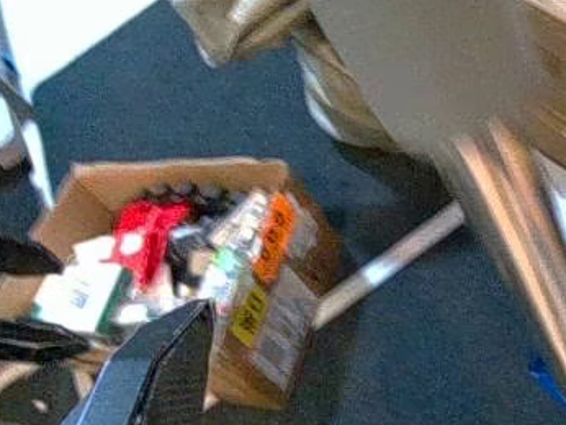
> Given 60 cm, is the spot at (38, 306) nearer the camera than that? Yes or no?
No
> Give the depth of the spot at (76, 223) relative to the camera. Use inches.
Somewhere near 47.0 in.
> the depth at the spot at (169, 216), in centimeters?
Roughly 105.7 cm from the viewpoint.
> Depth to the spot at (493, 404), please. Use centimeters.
I'd say 79.5 cm.
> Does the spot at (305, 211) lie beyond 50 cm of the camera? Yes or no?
Yes
